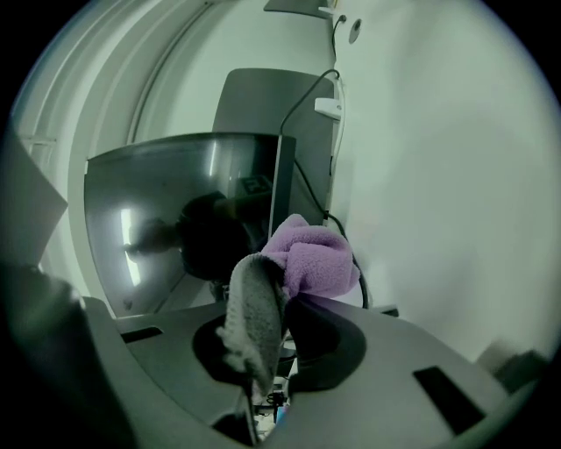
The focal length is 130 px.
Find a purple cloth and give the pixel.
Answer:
[308, 256]

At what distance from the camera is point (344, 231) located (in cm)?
22.7

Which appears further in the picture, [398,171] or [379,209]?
[379,209]

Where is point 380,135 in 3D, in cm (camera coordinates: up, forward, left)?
(12.4, 13.6, -13.4)

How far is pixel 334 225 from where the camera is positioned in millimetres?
260

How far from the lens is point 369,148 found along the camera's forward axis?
0.164m

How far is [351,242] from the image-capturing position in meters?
0.204

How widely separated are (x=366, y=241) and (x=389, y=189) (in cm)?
7.6

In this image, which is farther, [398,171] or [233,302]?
[398,171]

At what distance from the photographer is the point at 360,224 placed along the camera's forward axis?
185 mm

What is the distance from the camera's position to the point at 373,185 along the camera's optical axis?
159 millimetres

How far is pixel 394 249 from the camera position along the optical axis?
12.2cm

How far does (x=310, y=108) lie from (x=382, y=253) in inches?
12.19

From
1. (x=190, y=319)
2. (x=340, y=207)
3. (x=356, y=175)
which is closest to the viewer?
(x=190, y=319)

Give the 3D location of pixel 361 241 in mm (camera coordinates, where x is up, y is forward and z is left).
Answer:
(-24, 179, -117)

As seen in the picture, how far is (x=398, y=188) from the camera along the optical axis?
0.118 m

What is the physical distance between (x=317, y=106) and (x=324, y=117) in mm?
29

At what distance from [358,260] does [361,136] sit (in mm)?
205
